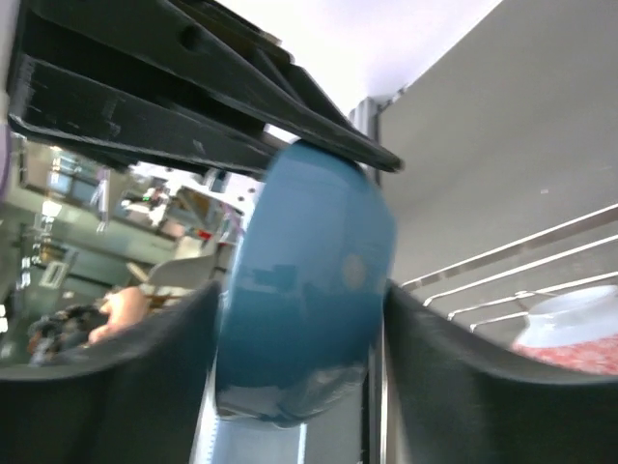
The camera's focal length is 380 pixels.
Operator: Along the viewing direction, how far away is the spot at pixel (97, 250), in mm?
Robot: 4168
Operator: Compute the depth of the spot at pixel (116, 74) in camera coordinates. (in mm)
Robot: 120
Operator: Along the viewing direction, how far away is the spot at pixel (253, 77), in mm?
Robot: 124
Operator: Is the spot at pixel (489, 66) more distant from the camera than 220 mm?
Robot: yes
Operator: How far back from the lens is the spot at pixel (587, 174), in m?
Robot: 0.33
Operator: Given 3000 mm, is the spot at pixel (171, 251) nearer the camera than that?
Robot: no
